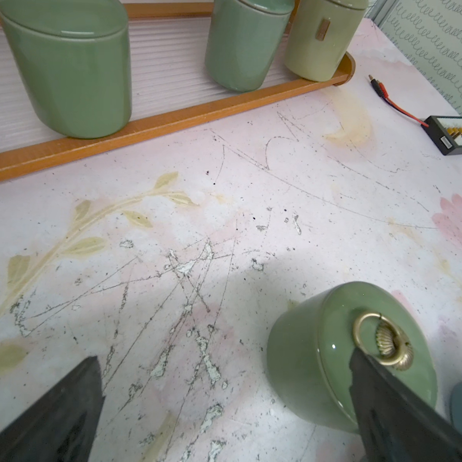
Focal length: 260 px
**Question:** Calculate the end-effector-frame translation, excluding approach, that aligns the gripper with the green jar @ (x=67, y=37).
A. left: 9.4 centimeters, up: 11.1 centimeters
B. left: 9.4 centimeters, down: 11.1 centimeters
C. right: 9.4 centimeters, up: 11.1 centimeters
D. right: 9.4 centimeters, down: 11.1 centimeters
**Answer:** A

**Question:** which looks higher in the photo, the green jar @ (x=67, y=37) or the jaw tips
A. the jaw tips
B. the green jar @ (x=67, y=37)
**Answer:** B

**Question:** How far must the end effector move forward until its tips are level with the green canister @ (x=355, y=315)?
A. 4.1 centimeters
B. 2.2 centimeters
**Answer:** A

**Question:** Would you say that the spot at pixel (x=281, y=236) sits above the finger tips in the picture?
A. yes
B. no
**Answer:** A

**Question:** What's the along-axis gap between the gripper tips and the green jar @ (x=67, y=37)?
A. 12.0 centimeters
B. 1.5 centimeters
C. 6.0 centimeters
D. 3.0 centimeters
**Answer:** A

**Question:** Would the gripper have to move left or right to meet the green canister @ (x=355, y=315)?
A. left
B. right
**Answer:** B

